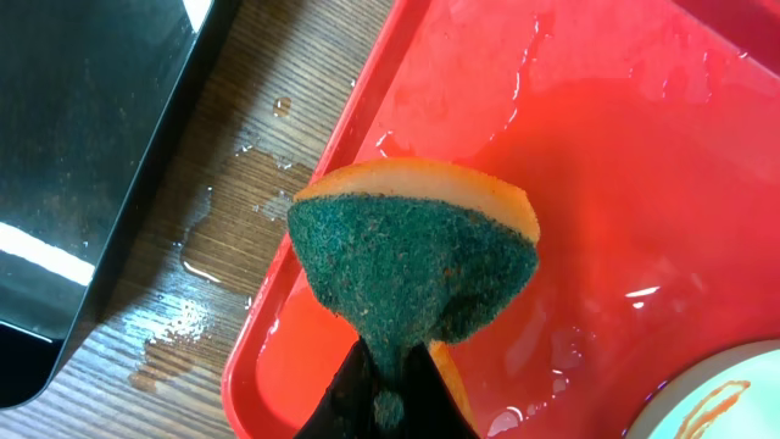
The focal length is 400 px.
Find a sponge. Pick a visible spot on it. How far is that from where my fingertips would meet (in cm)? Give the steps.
Where the fingertips would meet: pixel (387, 360), depth: about 9.5 cm
Sponge: pixel (416, 231), depth: about 7.5 cm
Ahead = object depth - fingertip depth = 7.5 - 9.5 = -2.0 cm
Right of the fingertips: about 0.6 cm
Down from the fingertips: about -3.2 cm
Distance = sqrt(ahead^2 + right^2 + down^2) = sqrt((-2.0)^2 + 0.6^2 + (-3.2)^2) = 3.8 cm
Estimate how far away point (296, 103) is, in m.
0.178
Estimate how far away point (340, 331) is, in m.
0.203
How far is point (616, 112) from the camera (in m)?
0.190
